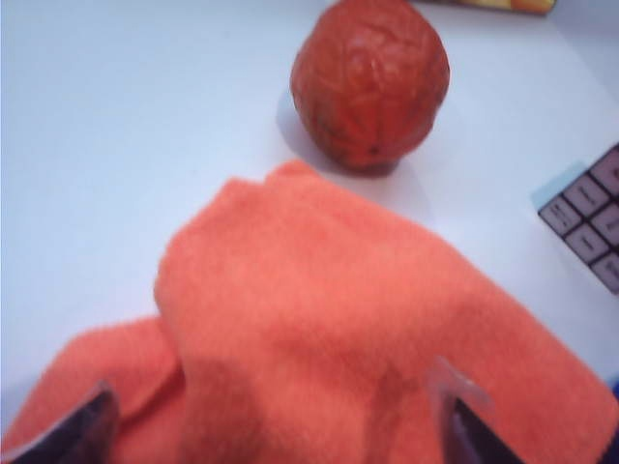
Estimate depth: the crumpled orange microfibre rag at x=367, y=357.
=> 126 mm
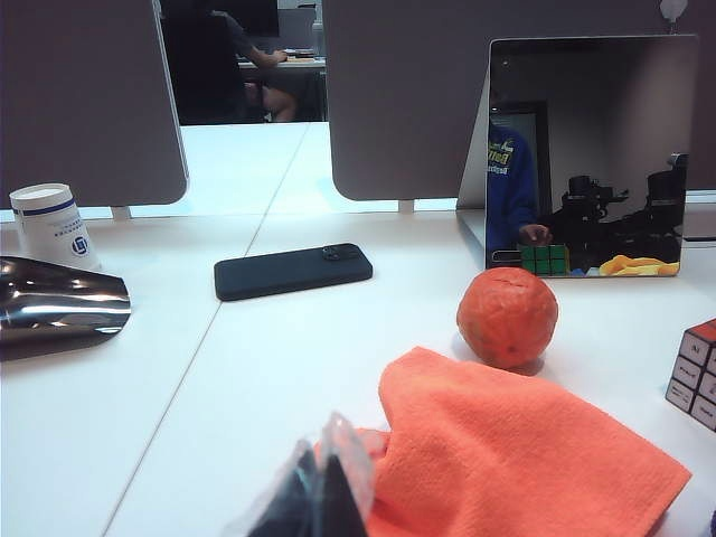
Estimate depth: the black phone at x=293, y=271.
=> 532 mm
